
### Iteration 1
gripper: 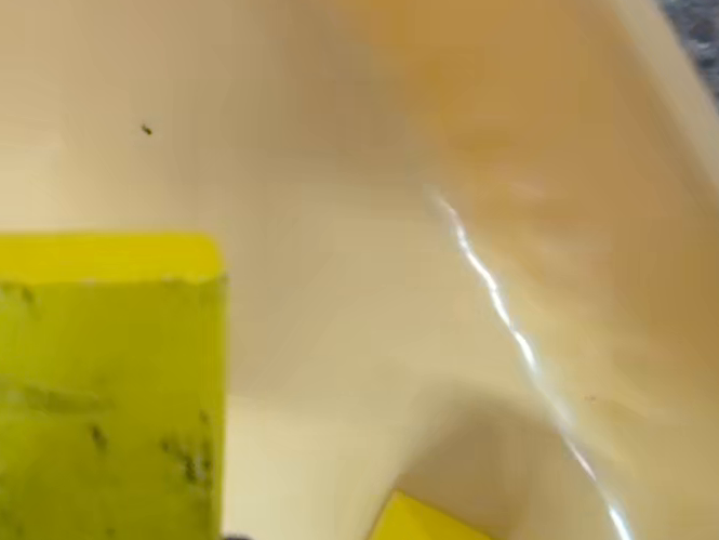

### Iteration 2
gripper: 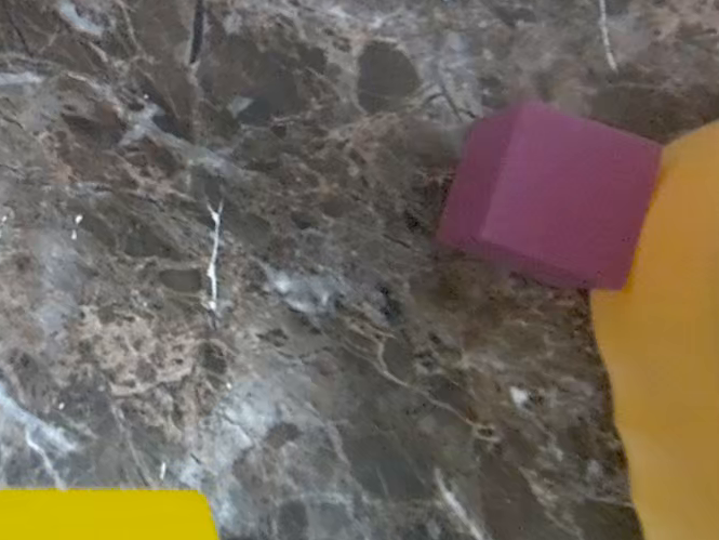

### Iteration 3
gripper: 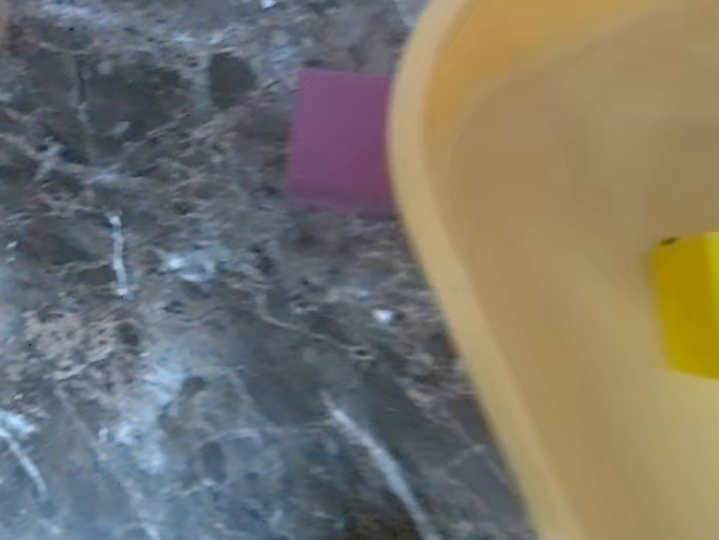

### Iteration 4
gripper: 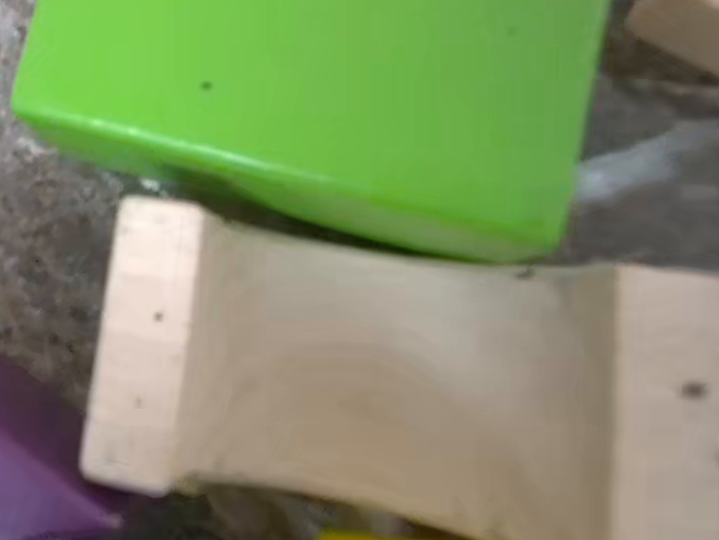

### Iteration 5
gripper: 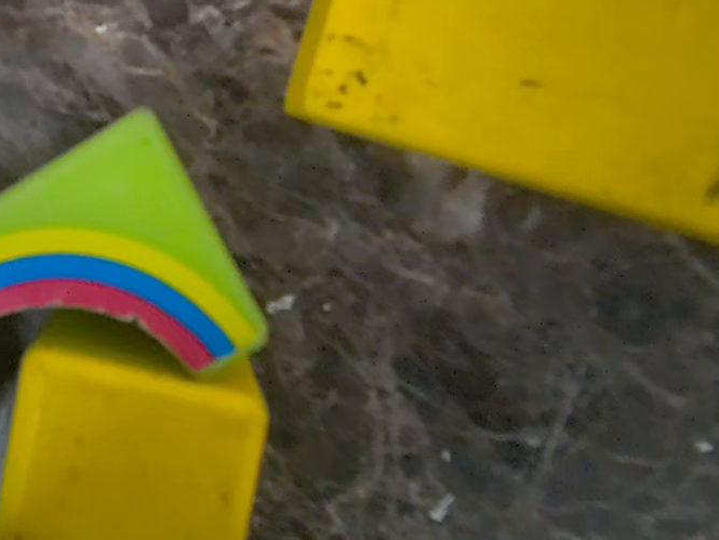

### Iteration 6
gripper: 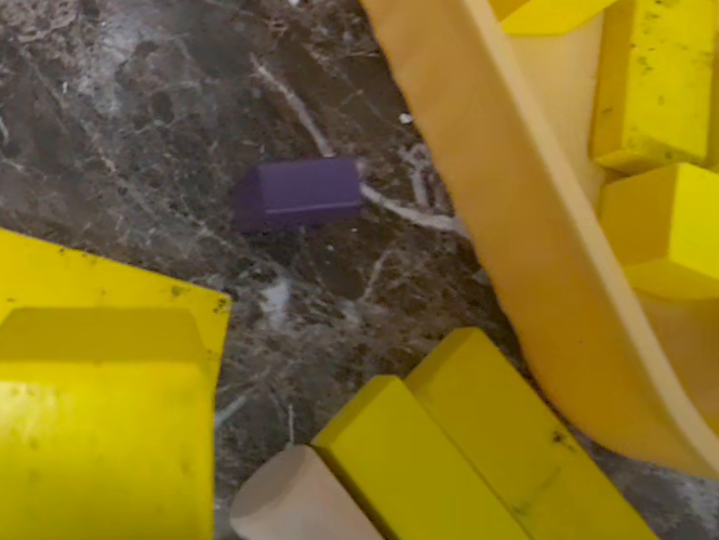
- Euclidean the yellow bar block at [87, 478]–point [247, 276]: 16cm
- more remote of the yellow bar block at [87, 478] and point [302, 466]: point [302, 466]
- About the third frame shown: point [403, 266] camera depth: 23cm
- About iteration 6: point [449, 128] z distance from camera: 25cm
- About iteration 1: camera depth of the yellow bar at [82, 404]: 7cm
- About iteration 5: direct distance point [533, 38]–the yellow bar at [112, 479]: 7cm
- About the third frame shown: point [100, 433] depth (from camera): 22cm
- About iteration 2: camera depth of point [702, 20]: 22cm
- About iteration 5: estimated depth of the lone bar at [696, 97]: 11cm
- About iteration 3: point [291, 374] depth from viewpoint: 22cm
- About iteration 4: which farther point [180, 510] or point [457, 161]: point [180, 510]
